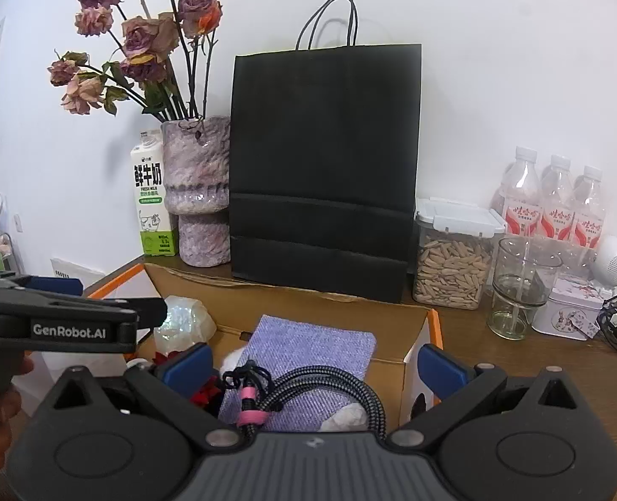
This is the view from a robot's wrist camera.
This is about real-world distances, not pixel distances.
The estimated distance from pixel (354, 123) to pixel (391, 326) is 230mm.
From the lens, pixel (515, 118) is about 359mm away.
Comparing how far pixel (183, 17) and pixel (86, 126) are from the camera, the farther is pixel (86, 126).
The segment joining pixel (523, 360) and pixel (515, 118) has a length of 336mm.
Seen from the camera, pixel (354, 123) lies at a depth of 345mm.
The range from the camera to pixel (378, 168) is 351mm.
